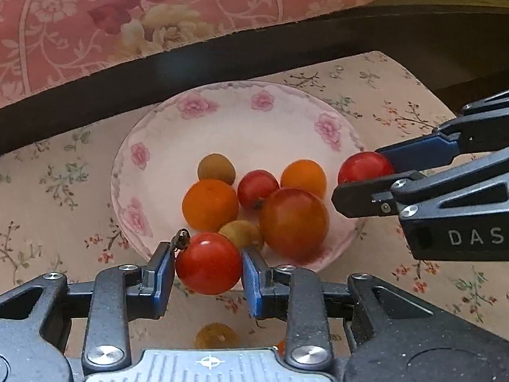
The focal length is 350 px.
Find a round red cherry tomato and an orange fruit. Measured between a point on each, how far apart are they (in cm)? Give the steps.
Round red cherry tomato: pixel (209, 266), depth ~ 13.8 cm
Orange fruit: pixel (209, 203), depth ~ 21.3 cm
Gap across the image ~ 1.9 cm
Depth gap = 21.3 - 13.8 = 7.5 cm
Distance = sqrt(gap across the image**2 + depth gap**2) = sqrt(1.9**2 + 7.5**2) = 7.7 cm
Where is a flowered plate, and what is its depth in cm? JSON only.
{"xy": [263, 126], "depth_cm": 28.5}
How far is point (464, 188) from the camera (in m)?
0.100
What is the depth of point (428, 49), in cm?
39.9
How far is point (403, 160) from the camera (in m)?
0.174
